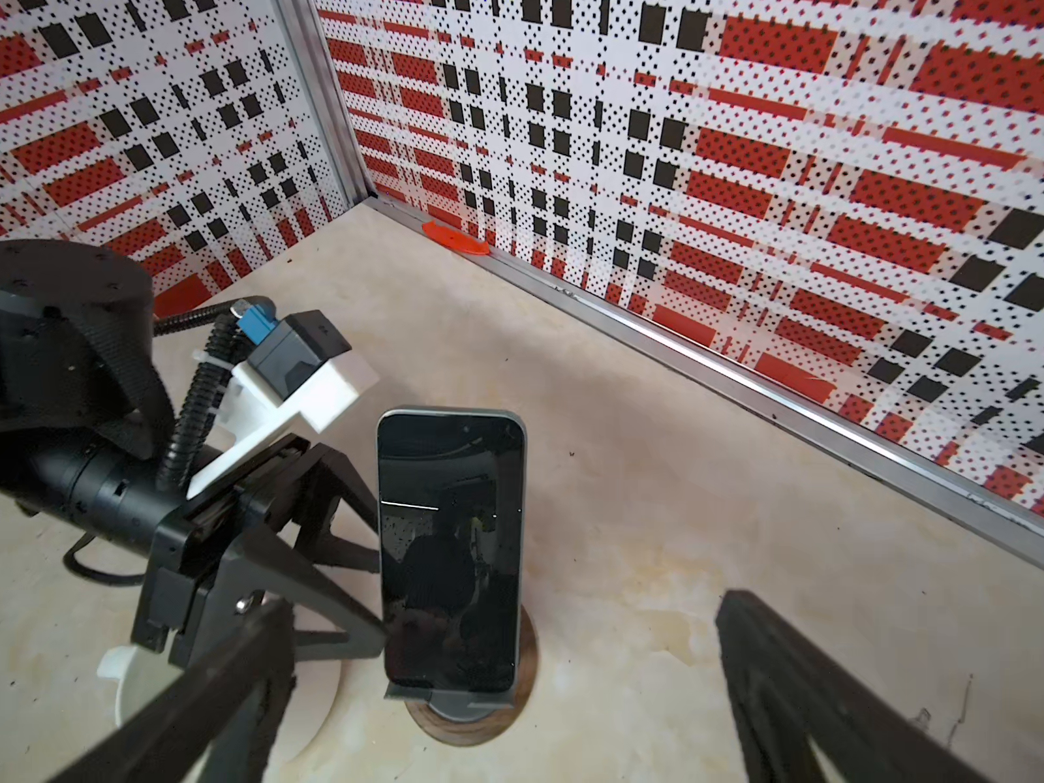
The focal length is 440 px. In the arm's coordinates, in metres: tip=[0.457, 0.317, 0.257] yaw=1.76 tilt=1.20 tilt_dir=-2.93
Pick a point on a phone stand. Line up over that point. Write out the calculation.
Phone stand: at (461, 719)
Where the gripper would land: (524, 748)
Gap right in the image ≈ -0.038 m
Gap up in the image ≈ 0.012 m
Image right, in the arm's axes = (cos(yaw), sin(yaw)) = (cos(1.76), sin(1.76)) = (-0.188, 0.982)
Image up, in the arm's axes = (-sin(yaw), cos(yaw)) = (-0.982, -0.188)
Move = gap right × image right + gap up × image up = -0.038 × (-0.188, 0.982) + 0.012 × (-0.982, -0.188) = (-0.005, -0.040) m
New position = tip + move = (0.457, 0.317) + (-0.005, -0.040) = (0.452, 0.277) m
Length of the move = √((-0.005)² + (-0.040)²) = 0.040 m
Lined up already (within 0.02 m)? 0.040 ≥ 0.02, so no
